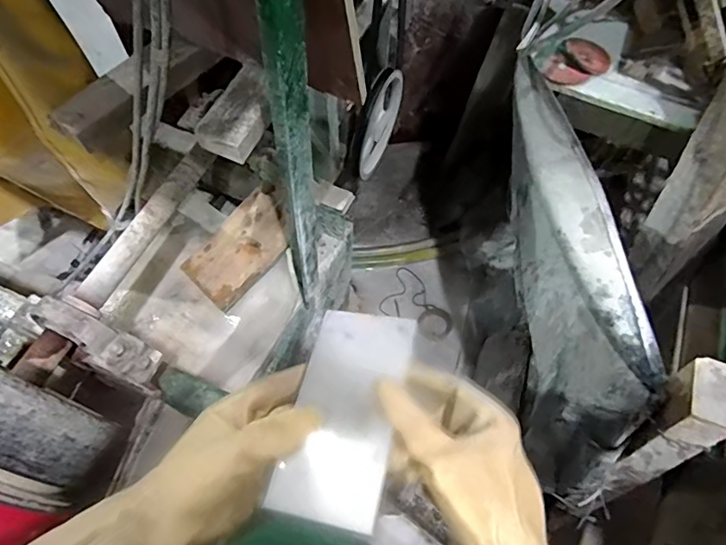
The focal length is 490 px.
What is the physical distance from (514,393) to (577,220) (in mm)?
482

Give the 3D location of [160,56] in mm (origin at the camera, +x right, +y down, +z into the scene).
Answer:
(-205, -218, 498)

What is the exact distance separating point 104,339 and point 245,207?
355 mm

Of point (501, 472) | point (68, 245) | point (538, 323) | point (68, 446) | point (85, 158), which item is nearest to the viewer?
point (501, 472)

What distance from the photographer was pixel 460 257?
1407mm

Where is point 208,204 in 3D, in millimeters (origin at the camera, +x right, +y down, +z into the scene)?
(-328, -145, 1048)

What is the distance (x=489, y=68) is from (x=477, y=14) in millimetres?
152

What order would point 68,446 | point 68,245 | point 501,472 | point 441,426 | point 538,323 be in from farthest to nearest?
point 68,245, point 538,323, point 68,446, point 441,426, point 501,472

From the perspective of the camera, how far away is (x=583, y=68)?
2.726ft

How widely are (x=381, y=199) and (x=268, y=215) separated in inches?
25.52

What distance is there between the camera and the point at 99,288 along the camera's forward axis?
689 millimetres

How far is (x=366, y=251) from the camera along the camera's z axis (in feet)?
4.76

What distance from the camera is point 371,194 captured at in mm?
1517

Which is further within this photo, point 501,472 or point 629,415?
point 629,415

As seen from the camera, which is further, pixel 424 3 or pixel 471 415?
pixel 424 3

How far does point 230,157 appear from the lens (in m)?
0.65

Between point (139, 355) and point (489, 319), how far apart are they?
2.970 feet

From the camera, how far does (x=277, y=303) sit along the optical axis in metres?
0.90

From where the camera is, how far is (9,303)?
82.1cm

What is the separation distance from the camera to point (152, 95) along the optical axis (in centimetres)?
55.5

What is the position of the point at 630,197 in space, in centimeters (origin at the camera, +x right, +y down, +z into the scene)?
(85.1, -23.9, 155.9)

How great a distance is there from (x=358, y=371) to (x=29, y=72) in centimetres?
62.5

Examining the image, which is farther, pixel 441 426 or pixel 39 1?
pixel 39 1
